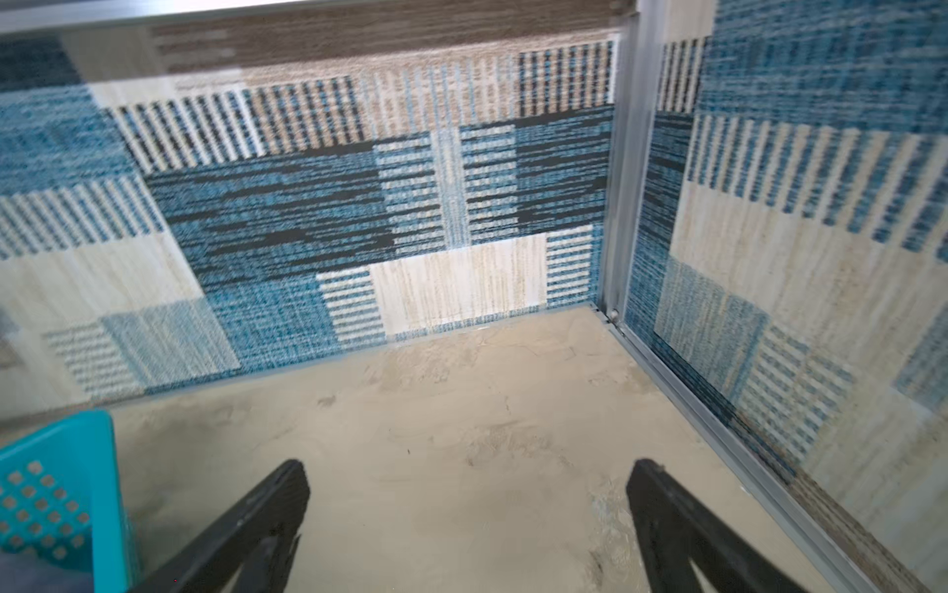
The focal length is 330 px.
The gripper tips — how far from the turquoise plastic basket at (74, 534) (cm)? A rough figure will do. -> 40
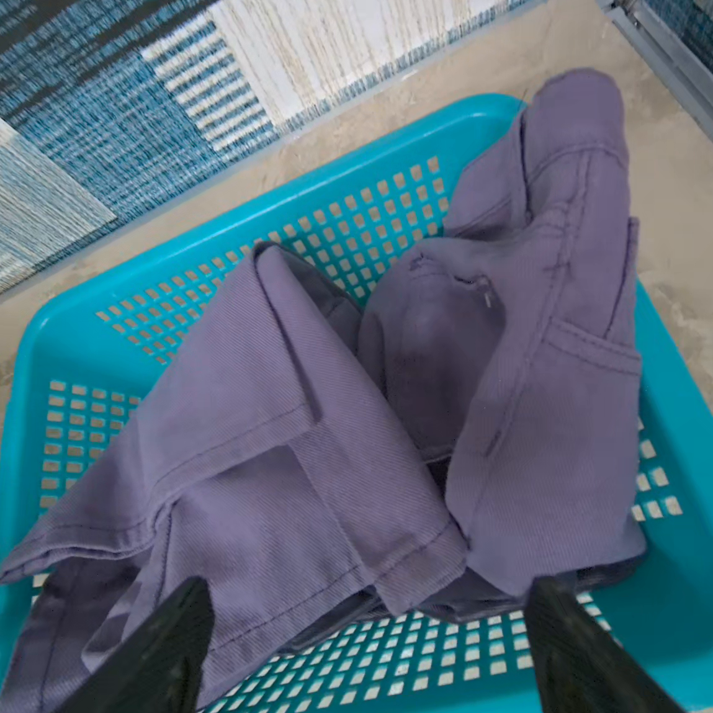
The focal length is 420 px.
The gripper tips — how far from the teal plastic basket at (415, 678) (cm)? A rough figure will do. -> 10
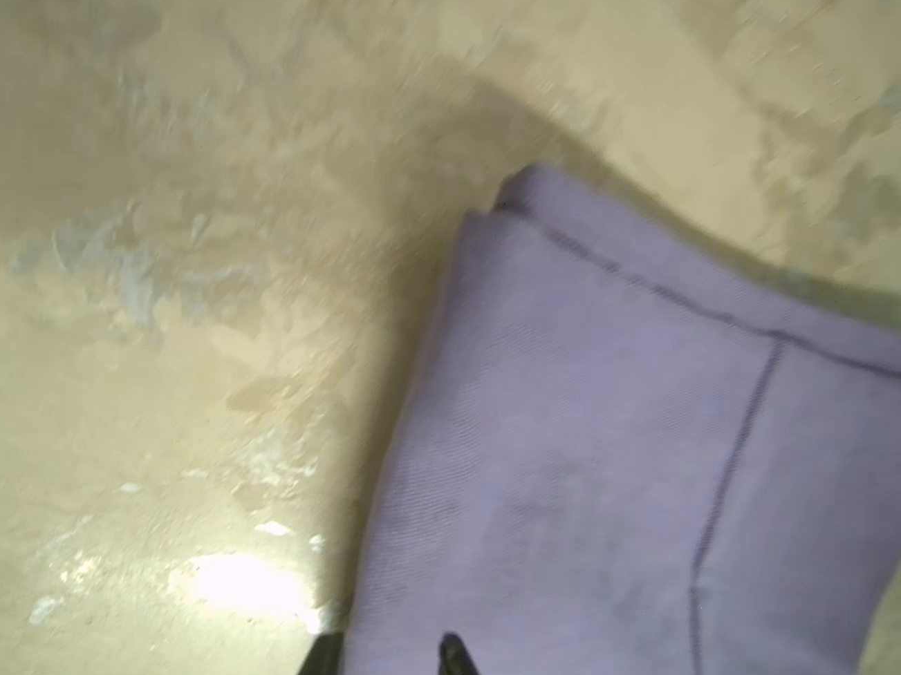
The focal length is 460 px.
The gripper tips — how far from the cloth at (670, 452) (cm)? A rough figure will do. -> 16
